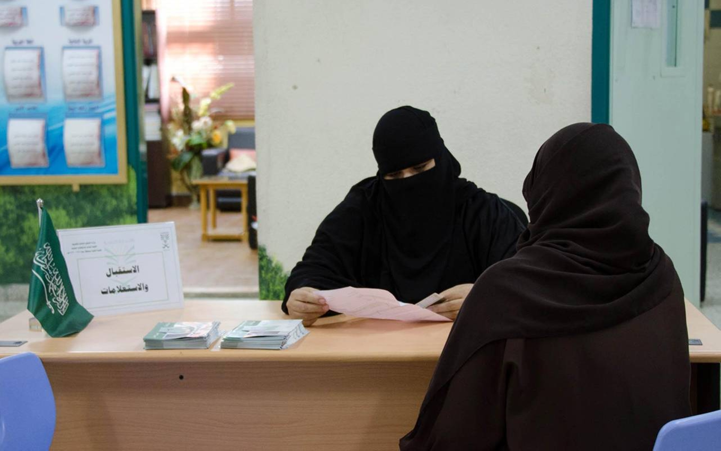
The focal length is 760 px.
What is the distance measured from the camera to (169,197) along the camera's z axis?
1051cm

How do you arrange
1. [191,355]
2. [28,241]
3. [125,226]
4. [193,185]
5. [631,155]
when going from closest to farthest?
[631,155] → [191,355] → [125,226] → [28,241] → [193,185]

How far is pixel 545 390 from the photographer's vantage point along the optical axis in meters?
1.37

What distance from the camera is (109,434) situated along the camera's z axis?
212cm

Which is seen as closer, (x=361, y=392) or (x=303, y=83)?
(x=361, y=392)

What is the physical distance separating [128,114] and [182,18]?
7009 millimetres

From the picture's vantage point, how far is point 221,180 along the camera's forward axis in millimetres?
7551

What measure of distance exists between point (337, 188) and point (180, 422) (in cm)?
186

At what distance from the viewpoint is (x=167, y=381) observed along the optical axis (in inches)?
82.7

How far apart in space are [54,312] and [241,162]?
21.1 ft

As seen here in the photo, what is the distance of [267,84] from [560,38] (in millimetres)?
1423

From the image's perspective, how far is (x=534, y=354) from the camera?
1.38 meters

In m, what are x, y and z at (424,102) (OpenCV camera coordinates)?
(0.31, -0.60, 3.69)

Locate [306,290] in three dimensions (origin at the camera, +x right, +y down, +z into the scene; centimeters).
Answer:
(-16, 19, 222)

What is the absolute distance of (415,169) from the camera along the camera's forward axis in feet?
7.83

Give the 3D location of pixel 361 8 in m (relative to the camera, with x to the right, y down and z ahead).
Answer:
(0.00, -1.04, 3.65)

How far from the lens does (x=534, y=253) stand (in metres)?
1.43

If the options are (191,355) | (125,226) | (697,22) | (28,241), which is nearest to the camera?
(191,355)

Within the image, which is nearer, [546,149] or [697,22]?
[546,149]

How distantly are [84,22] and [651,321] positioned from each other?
12.2 ft

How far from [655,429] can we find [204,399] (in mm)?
1207

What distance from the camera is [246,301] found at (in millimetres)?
2623

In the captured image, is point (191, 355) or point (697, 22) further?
point (697, 22)
